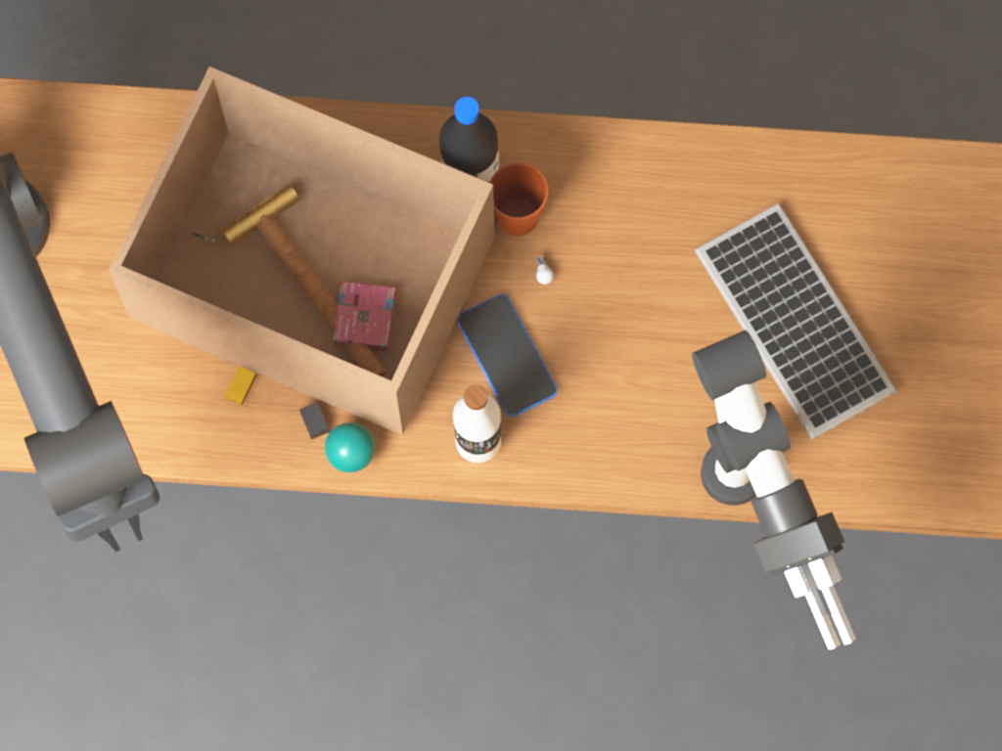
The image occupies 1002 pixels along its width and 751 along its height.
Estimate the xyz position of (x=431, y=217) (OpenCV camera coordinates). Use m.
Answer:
(-0.094, -0.212, 4.297)

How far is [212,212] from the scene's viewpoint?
14.125ft

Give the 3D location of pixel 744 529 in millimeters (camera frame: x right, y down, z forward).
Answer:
(377, 239, 4963)

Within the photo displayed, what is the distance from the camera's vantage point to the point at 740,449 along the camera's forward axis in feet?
12.806

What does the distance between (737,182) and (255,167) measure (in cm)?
65.0

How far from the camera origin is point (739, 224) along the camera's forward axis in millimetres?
4298

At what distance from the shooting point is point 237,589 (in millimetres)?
4945

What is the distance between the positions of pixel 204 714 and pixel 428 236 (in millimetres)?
993

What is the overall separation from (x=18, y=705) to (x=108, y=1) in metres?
1.158

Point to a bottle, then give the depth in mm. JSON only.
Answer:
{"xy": [478, 424], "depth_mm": 4060}

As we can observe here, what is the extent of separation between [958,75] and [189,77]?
48.80 inches

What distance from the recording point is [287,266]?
4.268 metres

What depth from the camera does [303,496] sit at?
4982 millimetres

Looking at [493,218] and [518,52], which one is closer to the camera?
[493,218]

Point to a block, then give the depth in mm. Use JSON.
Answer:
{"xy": [314, 420], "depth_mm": 4207}

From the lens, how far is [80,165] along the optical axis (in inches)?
170.37

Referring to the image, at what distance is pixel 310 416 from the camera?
4209 millimetres

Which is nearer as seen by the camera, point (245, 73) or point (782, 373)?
point (782, 373)
